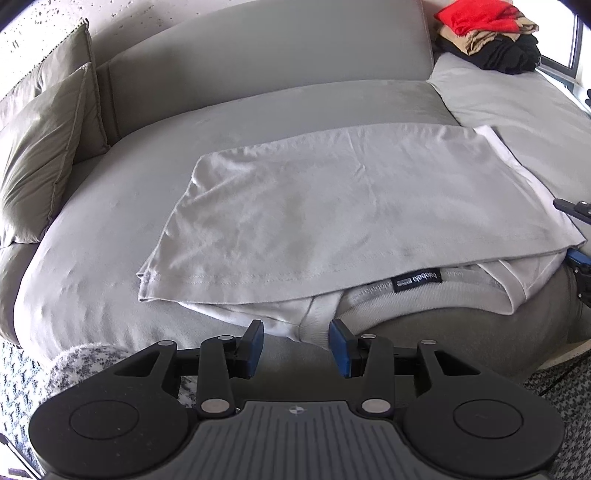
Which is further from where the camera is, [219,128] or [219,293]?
[219,128]

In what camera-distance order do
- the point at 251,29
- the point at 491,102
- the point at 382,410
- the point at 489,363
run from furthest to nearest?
the point at 251,29 > the point at 491,102 > the point at 489,363 > the point at 382,410

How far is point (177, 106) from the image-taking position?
22.29 inches

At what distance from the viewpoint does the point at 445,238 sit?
211 millimetres

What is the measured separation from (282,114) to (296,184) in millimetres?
216

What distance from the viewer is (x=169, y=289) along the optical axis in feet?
0.73

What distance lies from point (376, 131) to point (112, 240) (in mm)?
387

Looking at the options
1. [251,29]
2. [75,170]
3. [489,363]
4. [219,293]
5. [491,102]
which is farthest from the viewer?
[75,170]

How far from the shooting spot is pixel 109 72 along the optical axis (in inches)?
20.03

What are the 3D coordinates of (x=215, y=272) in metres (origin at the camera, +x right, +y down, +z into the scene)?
(-0.071, 0.010, 0.229)

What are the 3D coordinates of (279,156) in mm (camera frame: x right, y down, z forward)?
(-24, -134, 337)

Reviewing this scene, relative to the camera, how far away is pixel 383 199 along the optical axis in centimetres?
25.7

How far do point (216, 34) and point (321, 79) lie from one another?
286mm

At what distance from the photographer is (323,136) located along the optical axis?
35.4 centimetres

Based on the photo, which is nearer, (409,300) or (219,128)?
(409,300)

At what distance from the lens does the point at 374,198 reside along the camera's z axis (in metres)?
0.26

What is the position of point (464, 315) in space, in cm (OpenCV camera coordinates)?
(12.0, 3.9, 16.9)

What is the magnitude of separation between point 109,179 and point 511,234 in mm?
624

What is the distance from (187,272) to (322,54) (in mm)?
550

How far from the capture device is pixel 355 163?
30.4cm

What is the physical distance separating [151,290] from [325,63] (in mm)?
569

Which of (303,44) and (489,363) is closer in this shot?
(489,363)

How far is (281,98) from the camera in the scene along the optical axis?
47.6cm
